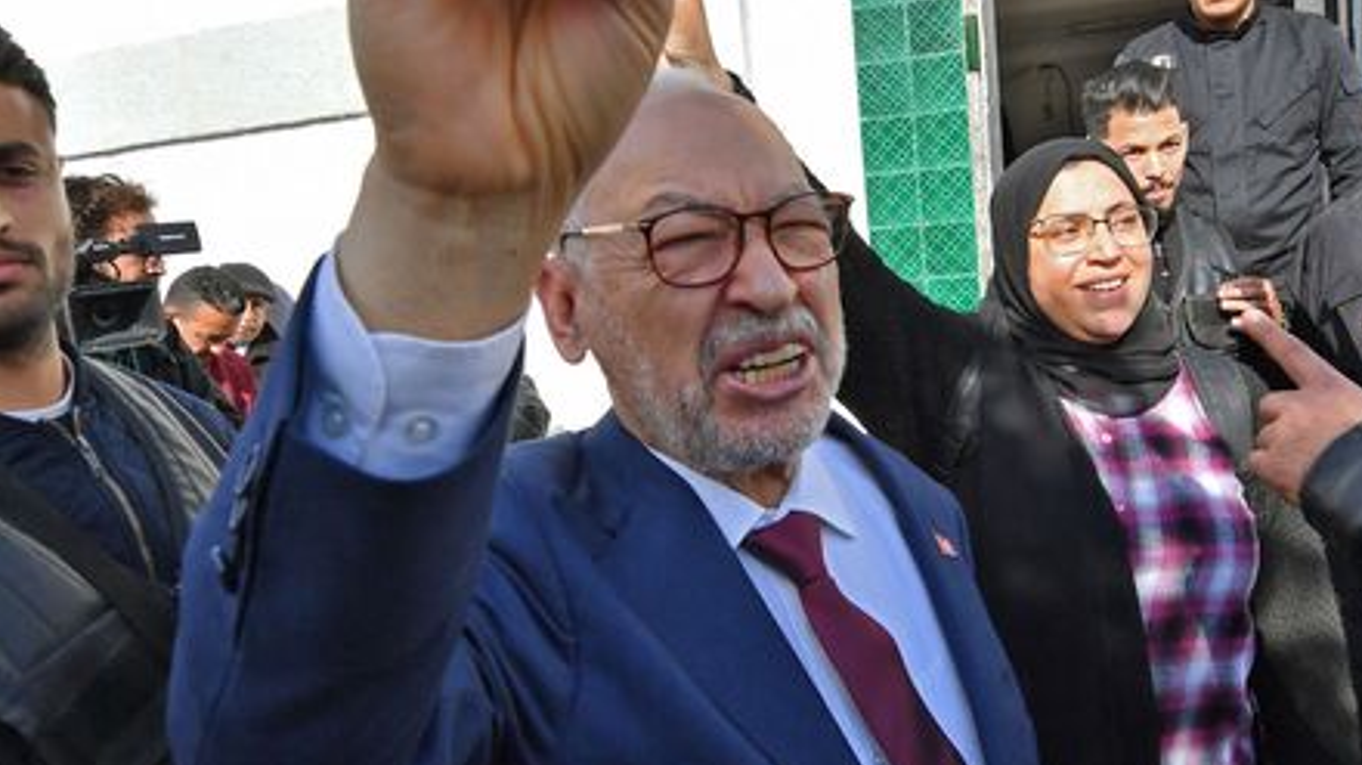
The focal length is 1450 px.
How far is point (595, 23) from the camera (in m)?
0.533
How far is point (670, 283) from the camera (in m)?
0.799
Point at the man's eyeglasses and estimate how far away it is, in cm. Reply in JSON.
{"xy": [728, 233], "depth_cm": 80.6}
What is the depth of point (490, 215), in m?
0.518
